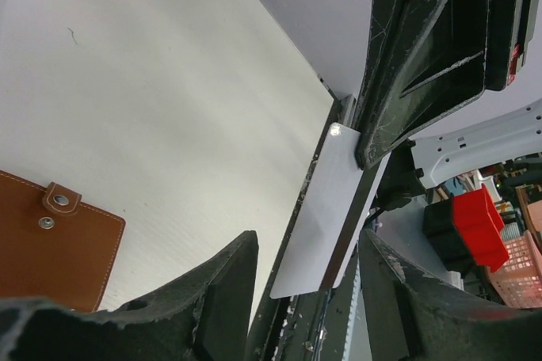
Horizontally, the card holder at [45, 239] is offset from the gripper to the left.
Measured along the approach axis, the fingertips are short of the card holder by 1.7 inches.
